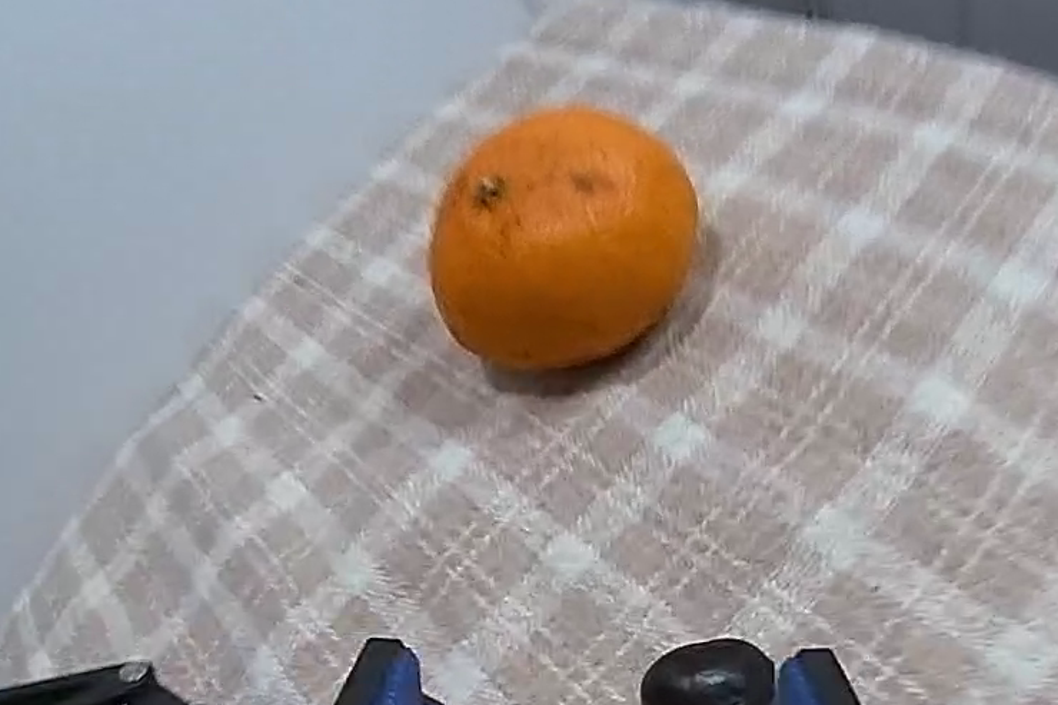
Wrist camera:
Suppose the right arm holds the dark fruit located at (707, 698) and the left arm holds the big orange located at (564, 226), each across its width. Which arm has its fingers farther apart, right arm or left arm? left arm
If the arm's fingers were set just wide enough for the dark fruit located at (707, 698), would they be too wide for the big orange located at (564, 226)? no
To push the dark fruit located at (707, 698) off the farther of the photo's left and right edges, which side of it do I poke, left or right? right
If the photo were rotated 180 degrees, which side would the dark fruit located at (707, 698) end up on, left or right? left
